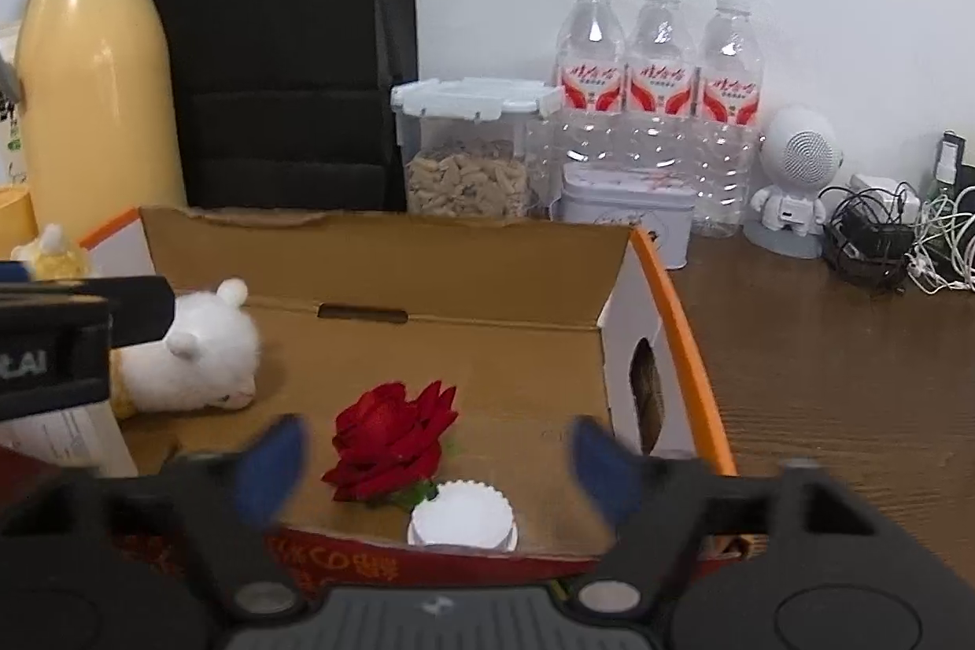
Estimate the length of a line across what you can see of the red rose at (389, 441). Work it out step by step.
Actual span ≈ 4.4 cm
Edge pixels: (334, 429), (442, 453)
Span in pixels = √((442 − 334)² + (453 − 429)²) = 111 px
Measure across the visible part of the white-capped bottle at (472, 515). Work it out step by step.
Actual span ≈ 3.7 cm
Edge pixels: (411, 511), (515, 518)
Span in pixels = √((515 − 411)² + (518 − 511)²) = 104 px
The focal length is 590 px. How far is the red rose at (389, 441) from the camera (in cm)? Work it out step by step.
Distance = focal length × actual span ÷ span in pixels = 590 × 4.4 ÷ 111 = 23.4 cm
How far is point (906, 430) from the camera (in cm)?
25.0
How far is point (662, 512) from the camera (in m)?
0.074
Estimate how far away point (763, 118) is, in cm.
48.1
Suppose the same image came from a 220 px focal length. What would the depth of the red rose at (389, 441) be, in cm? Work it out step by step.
Distance = focal length × actual span ÷ span in pixels = 220 × 4.4 ÷ 111 = 8.7 cm
